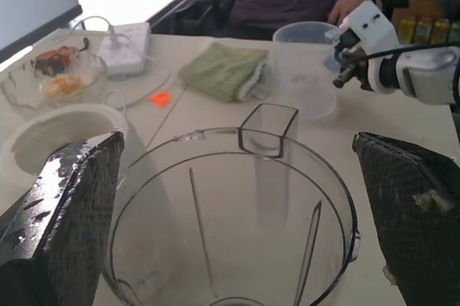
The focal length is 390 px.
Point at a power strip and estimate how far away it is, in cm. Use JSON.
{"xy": [123, 62], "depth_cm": 67.4}
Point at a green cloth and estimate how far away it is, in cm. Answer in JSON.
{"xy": [221, 70], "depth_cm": 62.4}
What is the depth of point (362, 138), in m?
0.098
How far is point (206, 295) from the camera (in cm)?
34.5
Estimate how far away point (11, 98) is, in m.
0.616
